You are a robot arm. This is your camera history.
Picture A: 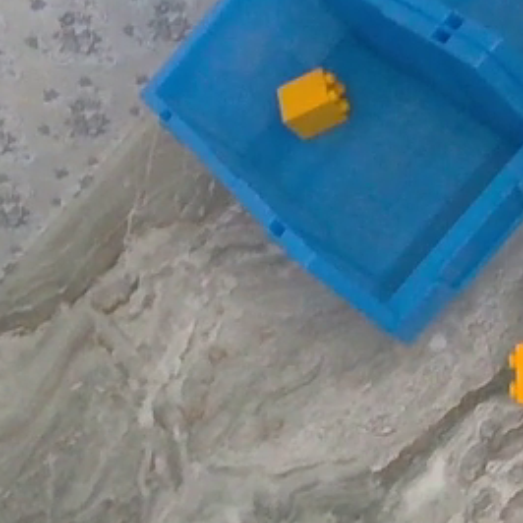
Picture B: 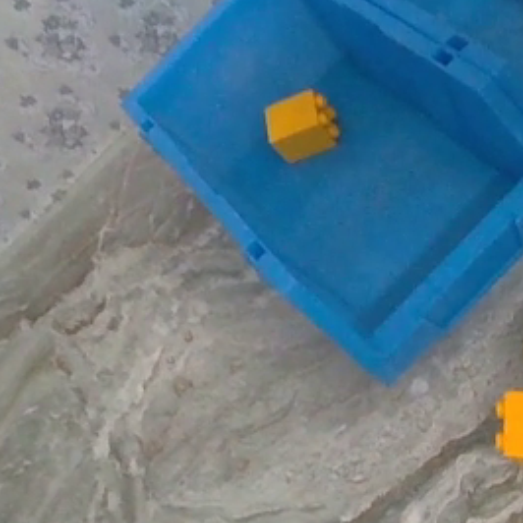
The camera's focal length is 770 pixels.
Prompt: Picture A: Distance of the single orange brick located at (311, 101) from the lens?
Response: I'd say 56.4 cm.

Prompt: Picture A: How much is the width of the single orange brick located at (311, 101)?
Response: About 5.3 cm across.

